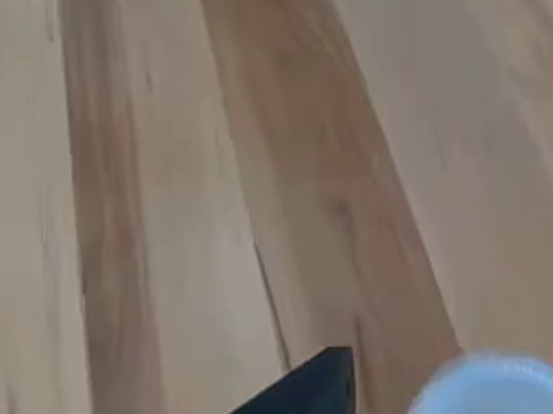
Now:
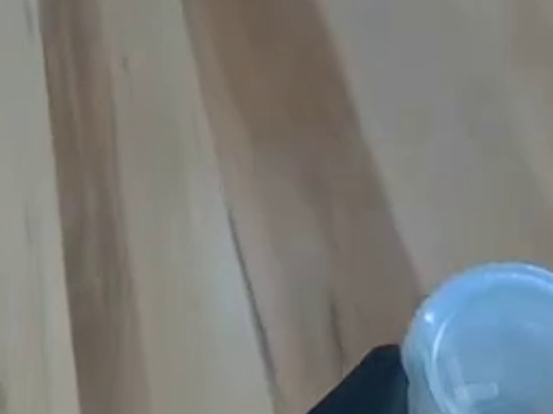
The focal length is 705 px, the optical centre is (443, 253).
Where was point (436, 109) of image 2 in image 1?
[461, 132]
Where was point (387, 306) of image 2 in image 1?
[412, 329]
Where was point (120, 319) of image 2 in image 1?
[138, 334]
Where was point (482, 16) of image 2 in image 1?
[506, 42]
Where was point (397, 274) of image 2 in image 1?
[423, 296]
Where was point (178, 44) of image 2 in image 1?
[201, 57]
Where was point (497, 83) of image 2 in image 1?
[522, 109]
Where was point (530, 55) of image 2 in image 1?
out of view
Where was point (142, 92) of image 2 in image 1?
[163, 103]
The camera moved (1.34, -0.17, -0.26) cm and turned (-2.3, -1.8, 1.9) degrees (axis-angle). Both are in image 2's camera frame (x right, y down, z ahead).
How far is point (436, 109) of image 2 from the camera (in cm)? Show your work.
Match in image 1: (461, 132)
Lens distortion: small
Without the rotation = (461, 132) rotated by (2.3, 1.8, -1.9) degrees = (479, 102)
Shift in x = 479 - 436 = 43 px
Pixels from centre = 479 - 443 = 36 px
Depth = (focal length * move right - pixels from centre * move ahead) / shift = (705 * 1.34 - 36 * (-0.26)) / 43 = (944.7 - (-9.36)) / 43 = 954.06 / 43 = 22.2 cm
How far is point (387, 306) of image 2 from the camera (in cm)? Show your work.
Match in image 1: (412, 329)
Lens distortion: small
Without the rotation = (412, 329) rotated by (2.3, 1.8, -1.9) degrees = (436, 301)
Shift in x = 436 - 387 = 49 px
Pixels from centre = 436 - 443 = -7 px
Depth = (focal length * move right - pixels from centre * move ahead) / shift = (705 * 1.34 - (-7) * (-0.26)) / 49 = (944.7 - 1.82) / 49 = 942.88 / 49 = 19.2 cm
